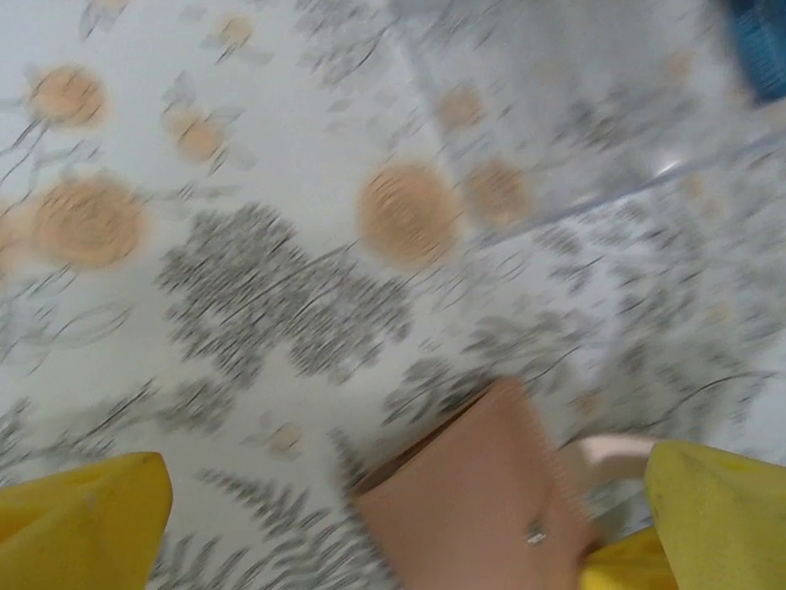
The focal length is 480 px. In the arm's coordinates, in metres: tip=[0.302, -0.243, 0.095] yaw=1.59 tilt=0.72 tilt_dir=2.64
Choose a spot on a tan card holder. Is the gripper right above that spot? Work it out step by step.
Tan card holder: at (475, 509)
Spot straight below the gripper: (315, 430)
Error right in the image: about 0.053 m
Error up in the image: about -0.029 m
Image right, in the arm's axes = (cos(yaw), sin(yaw)) = (cos(1.59), sin(1.59)) = (-0.019, 1.000)
Image up, in the arm's axes = (-sin(yaw), cos(yaw)) = (-1.000, -0.019)
Move = error right * image right + error up * image up = 0.053 * (-0.019, 1.000) + (-0.029) * (-1.000, -0.019) = (0.028, 0.054) m
Goal = tip + move = (0.302, -0.243) + (0.028, 0.054) = (0.330, -0.189) m
Distance to move = sqrt(0.028^2 + 0.054^2) = 0.061 m
Lined up (within 0.02 m)? 0.061 >= 0.02, so no
